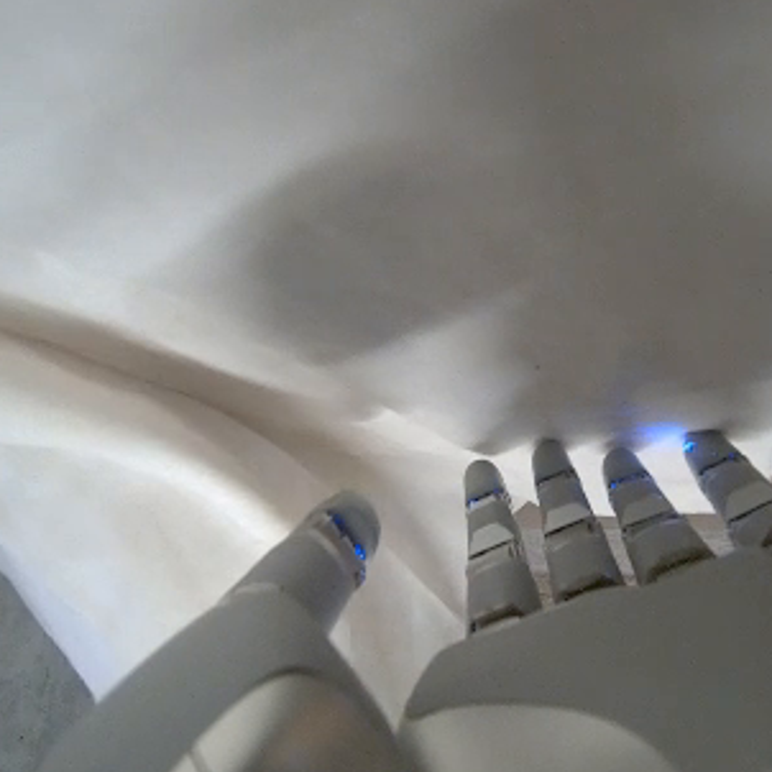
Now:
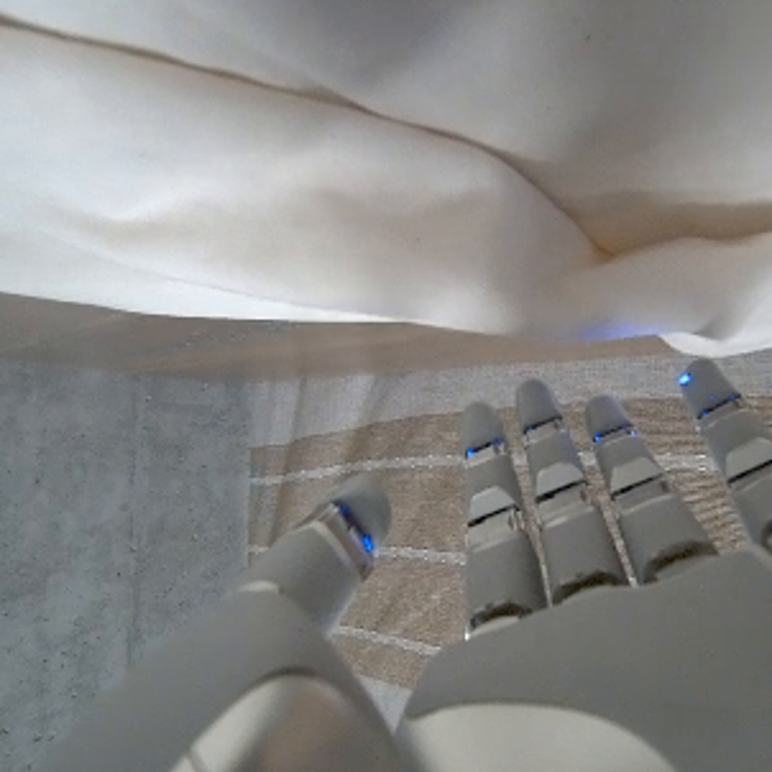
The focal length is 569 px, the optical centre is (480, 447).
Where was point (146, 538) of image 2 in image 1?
[61, 694]
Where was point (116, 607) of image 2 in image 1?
out of view
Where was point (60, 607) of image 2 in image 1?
out of view
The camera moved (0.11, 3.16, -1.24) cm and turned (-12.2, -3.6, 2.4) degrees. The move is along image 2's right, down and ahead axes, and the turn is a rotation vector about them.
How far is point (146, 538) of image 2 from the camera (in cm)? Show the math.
In image 1: (61, 694)
Lens distortion: small, but non-square pixels can throw off triangulation
Depth ≈ 89.9 cm
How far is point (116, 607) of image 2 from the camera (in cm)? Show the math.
In image 1: out of view, so can't triangulate
Depth ≈ 86.9 cm
